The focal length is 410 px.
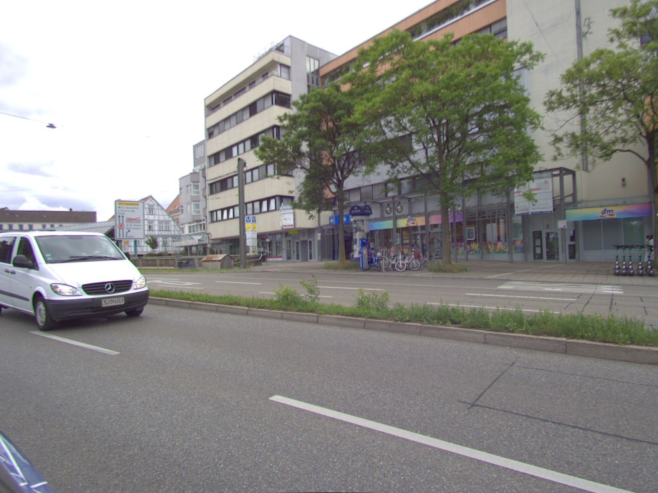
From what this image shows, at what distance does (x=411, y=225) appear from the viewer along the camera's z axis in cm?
3385

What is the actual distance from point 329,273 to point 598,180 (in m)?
19.9

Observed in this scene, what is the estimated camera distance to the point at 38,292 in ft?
25.9

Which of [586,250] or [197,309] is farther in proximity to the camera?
[586,250]

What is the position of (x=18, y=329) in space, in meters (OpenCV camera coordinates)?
(-5.98, 1.55, 7.92)

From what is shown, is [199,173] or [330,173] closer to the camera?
[330,173]

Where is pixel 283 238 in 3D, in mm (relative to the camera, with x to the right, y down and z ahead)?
(-5362, -928, 48149)

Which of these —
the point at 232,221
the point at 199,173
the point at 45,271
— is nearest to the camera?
the point at 45,271

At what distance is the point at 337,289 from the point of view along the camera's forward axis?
16.0 m

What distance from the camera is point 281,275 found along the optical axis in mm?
25107

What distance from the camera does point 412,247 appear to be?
1441 inches

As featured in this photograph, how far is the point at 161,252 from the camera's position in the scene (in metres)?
74.5

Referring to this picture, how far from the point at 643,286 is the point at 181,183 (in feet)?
213

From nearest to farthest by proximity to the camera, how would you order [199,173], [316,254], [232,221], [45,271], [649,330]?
[649,330]
[45,271]
[316,254]
[232,221]
[199,173]

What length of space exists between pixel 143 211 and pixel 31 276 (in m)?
26.2

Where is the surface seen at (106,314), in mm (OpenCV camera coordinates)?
(-5017, 1485, 9276)

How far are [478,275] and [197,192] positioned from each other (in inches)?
2094

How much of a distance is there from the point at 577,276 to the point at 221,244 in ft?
160

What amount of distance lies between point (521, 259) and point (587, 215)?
19.7 feet

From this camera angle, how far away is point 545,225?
28357mm

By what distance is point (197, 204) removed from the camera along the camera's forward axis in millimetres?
64313

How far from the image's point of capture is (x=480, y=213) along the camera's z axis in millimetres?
31452

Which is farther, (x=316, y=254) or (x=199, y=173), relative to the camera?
(x=199, y=173)
